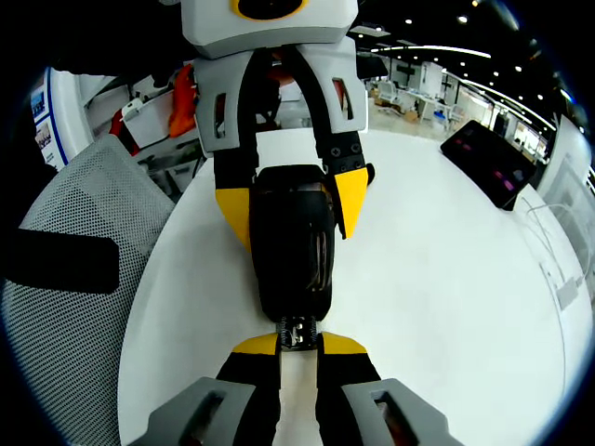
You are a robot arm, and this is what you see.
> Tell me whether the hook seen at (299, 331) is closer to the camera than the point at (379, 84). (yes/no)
yes
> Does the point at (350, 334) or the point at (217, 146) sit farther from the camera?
point at (350, 334)
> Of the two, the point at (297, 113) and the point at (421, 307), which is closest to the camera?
point at (421, 307)
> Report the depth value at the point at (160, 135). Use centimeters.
81.0
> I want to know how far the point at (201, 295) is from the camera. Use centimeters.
15.2
